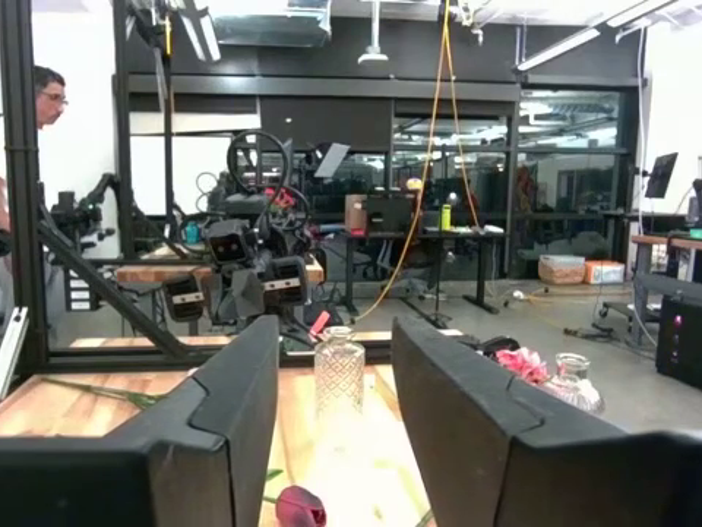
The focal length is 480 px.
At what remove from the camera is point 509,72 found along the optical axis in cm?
512.4

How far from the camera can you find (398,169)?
5.023 metres

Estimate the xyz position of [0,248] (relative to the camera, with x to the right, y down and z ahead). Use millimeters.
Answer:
(-557, -24, 699)

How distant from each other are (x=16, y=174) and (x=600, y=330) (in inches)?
162.66

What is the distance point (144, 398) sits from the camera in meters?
0.625

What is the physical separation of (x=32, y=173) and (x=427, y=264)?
4473mm

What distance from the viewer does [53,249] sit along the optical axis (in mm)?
693

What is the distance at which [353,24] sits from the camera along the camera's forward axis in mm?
4730

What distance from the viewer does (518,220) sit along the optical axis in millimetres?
5333

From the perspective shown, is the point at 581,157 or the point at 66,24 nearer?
the point at 66,24

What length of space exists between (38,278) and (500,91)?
5217 millimetres

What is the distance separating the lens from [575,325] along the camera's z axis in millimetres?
4075

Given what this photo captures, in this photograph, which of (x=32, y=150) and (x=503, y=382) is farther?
(x=32, y=150)

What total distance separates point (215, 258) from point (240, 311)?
0.248 ft

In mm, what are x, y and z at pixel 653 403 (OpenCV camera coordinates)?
(1617, 752, 2732)

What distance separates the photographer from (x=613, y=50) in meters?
5.147

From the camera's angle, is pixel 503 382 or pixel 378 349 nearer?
pixel 503 382
